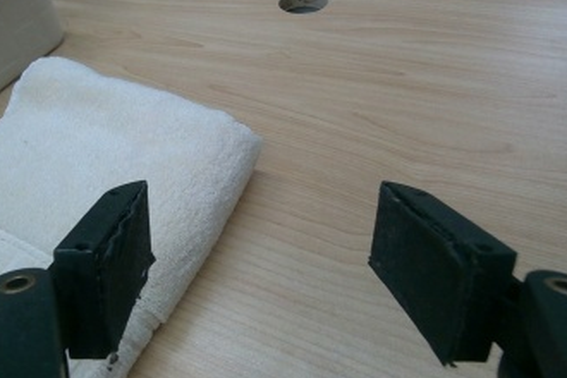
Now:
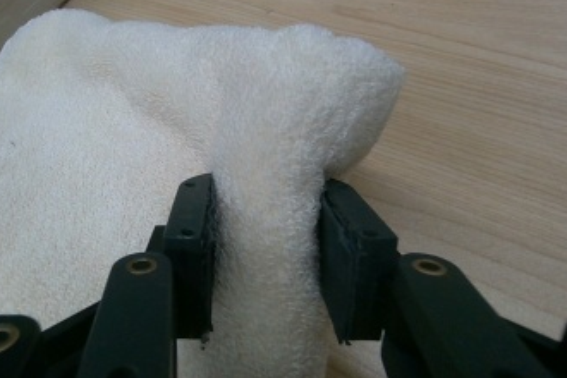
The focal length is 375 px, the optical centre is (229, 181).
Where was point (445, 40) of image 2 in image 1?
[272, 106]
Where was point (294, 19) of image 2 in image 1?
[184, 91]
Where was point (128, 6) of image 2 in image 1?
hidden
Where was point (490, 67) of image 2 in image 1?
[294, 121]
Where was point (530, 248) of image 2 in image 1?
[298, 216]
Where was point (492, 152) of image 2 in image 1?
[287, 167]
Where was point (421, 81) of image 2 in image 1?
[254, 129]
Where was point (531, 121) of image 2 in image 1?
[310, 150]
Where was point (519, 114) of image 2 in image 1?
[305, 147]
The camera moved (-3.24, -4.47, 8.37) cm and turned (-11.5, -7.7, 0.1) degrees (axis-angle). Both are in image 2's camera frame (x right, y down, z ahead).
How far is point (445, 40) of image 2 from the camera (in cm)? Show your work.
Match in image 1: (272, 106)
Lens distortion: small
With the camera's turn undone = (272, 106) rotated by (11.5, 7.7, -0.1) degrees = (329, 20)
Shift in x = 329 − 445 = -116 px
Pixels from centre = 329 − 229 = 100 px
Depth = (focal length × move right − pixels from centre × move ahead) ÷ shift = (375 × (-3.24) − 100 × 8.37) ÷ (-116) = (-1215 − 837) ÷ (-116) = -2052 ÷ (-116) = 17.7 cm
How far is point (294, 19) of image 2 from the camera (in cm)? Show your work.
Match in image 1: (184, 91)
Lens distortion: small
With the camera's turn undone = (184, 91) rotated by (11.5, 7.7, -0.1) degrees = (233, 7)
Shift in x = 233 − 294 = -61 px
Pixels from centre = 233 − 229 = 4 px
Depth = (focal length × move right − pixels from centre × move ahead) ÷ shift = (375 × (-3.24) − 4 × 8.37) ÷ (-61) = (-1215 − 33.48) ÷ (-61) = -1248.48 ÷ (-61) = 20.5 cm
